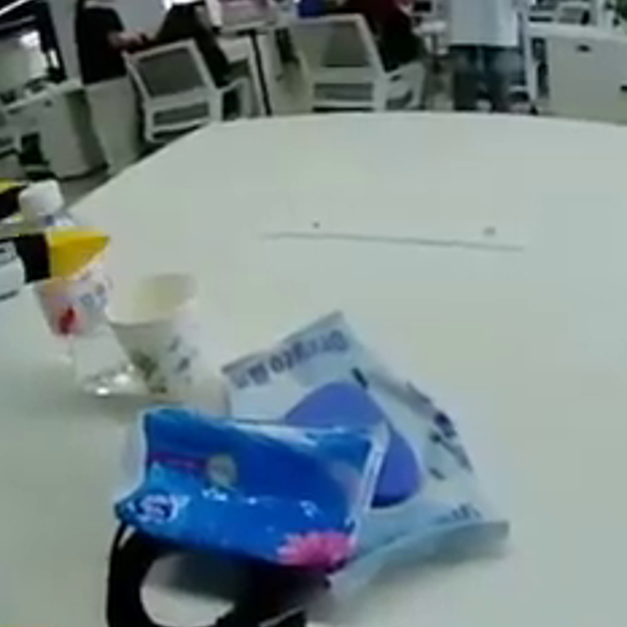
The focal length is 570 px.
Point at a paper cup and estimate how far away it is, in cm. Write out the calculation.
Position in the image: (160, 335)
Opposite edges: (121, 346), (198, 332)
Size in pixels = sqrt((198 - 121)**2 + (346 - 332)**2) = 78 px
Physical size ~ 5.5 cm
Depth = focal length * physical size / size in pixels = 570 * 5.5 / 78 = 40.2 cm
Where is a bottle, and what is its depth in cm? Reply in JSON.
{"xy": [71, 300], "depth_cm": 39.0}
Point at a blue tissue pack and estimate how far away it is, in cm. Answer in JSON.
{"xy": [273, 493], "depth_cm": 29.9}
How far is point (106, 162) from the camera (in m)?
3.80
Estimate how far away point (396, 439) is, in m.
0.35
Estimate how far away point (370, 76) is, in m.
2.42
